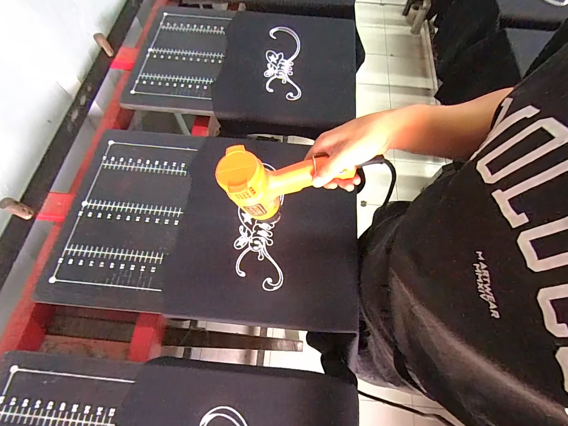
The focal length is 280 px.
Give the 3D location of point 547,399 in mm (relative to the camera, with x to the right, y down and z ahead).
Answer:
(183, 129, 196)

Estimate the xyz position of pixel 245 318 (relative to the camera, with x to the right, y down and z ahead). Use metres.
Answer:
(-0.071, 0.191, 0.512)

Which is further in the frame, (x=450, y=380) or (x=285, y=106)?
(x=285, y=106)

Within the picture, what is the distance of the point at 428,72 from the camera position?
2178mm

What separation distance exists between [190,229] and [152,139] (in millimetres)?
261

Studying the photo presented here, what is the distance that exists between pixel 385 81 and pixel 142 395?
7.436 feet

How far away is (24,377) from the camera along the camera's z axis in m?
0.468

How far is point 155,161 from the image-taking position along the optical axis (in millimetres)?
647

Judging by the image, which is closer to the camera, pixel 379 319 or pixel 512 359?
pixel 512 359

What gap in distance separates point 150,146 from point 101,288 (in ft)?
1.087

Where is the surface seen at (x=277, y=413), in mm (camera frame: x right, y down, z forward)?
(-11, 327, 461)

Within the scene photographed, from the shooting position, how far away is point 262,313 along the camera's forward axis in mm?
515

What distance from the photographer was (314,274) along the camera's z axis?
0.540m

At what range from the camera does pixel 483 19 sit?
3.786ft

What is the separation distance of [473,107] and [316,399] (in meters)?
0.505

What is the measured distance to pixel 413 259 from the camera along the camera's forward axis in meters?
0.349

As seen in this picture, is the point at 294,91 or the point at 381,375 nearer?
the point at 381,375

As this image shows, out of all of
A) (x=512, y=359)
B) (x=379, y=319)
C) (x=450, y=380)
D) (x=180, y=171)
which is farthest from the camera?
(x=180, y=171)

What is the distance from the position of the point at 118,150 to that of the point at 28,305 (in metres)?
0.368

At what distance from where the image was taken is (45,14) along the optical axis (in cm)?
63.7

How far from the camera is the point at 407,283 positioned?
0.343 meters

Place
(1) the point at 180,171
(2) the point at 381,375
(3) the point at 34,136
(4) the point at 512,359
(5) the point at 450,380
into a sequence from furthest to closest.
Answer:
(3) the point at 34,136 → (1) the point at 180,171 → (2) the point at 381,375 → (5) the point at 450,380 → (4) the point at 512,359

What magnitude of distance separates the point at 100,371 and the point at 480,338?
1.817 feet
